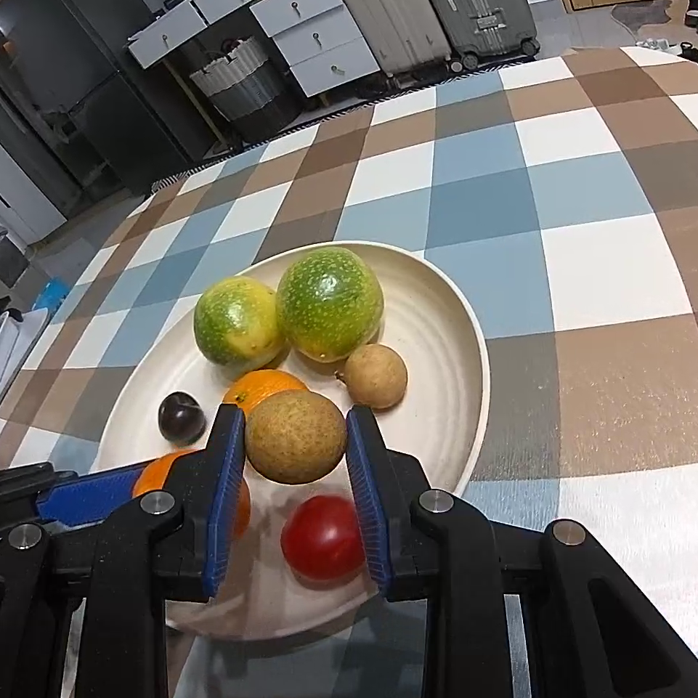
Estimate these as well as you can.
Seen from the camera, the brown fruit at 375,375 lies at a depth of 0.18 meters.
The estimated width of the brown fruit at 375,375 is 0.03 meters.
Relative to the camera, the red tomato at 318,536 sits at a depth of 0.13 meters.
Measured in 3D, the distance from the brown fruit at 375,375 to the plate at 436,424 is 0.03 meters.
